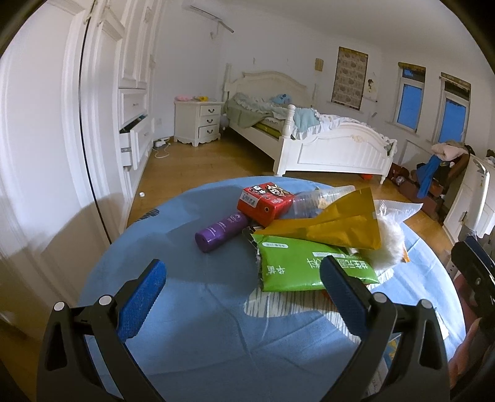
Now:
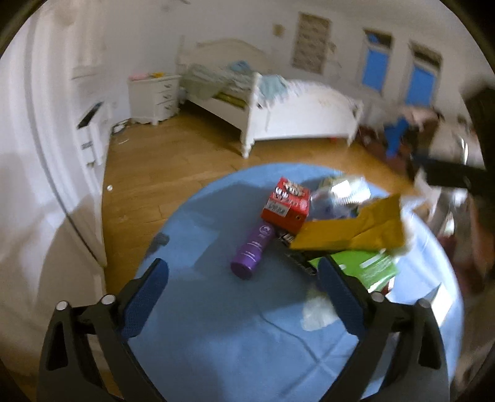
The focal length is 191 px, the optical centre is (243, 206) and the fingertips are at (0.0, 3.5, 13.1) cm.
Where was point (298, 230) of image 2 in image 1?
[267, 222]
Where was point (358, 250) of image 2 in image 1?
[318, 242]
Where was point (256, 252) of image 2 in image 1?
[218, 230]
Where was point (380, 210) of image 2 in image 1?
[348, 204]
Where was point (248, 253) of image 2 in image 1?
[211, 229]
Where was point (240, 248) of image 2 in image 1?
[208, 226]
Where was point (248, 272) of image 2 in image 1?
[206, 245]
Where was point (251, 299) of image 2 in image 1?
[203, 269]
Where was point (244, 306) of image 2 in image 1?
[195, 273]
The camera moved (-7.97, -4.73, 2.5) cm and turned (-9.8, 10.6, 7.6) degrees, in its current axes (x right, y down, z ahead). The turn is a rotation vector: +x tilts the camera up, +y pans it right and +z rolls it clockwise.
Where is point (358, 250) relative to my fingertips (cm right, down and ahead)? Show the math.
Same point in image 1: (318, 242)
Lens distortion: too large to triangulate
Depth by eye ≈ 15.2 cm
Right of the camera ≈ 10.8 cm
Down from the camera ≈ 4.1 cm
Offset = (right, down, depth) - fingertips = (10.8, 4.1, 15.2) - (0.0, 3.5, 13.1) = (10.8, 0.6, 2.1) cm
Is that point where the fingertips would close? no
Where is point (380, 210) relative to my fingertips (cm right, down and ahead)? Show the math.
Same point in image 1: (348, 204)
Lens distortion: too large to triangulate
Depth by eye ≈ 15.1 cm
Right of the camera ≈ 13.4 cm
Down from the camera ≈ 0.3 cm
Offset = (right, down, depth) - fingertips = (13.4, 0.3, 15.1) - (0.0, 3.5, 13.1) = (13.4, -3.2, 2.0) cm
Is that point where the fingertips would close? no
